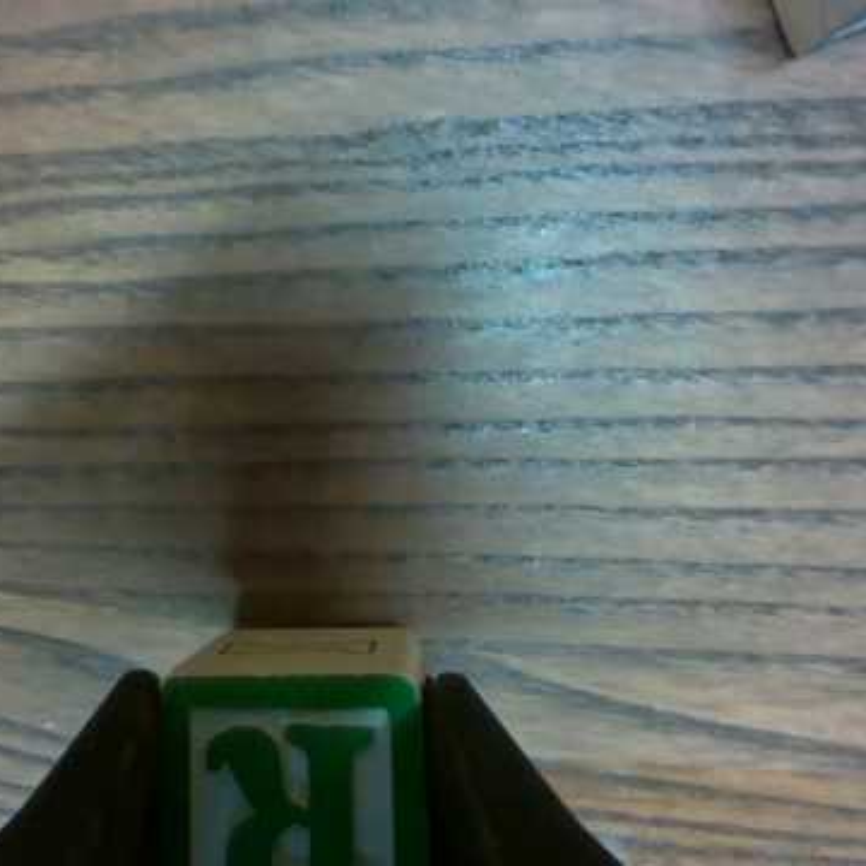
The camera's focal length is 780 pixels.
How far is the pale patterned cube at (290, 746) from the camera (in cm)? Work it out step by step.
Real size ≈ 2.7 cm
Endpoints: (167, 746), (419, 746)
Apparent size = 419 − 167 = 252 px
Distance from the camera = focal length × real size / apparent size = 780 × 2.7 / 252 = 8.4 cm
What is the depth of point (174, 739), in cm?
8.5
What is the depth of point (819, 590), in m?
0.118
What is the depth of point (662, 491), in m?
0.118
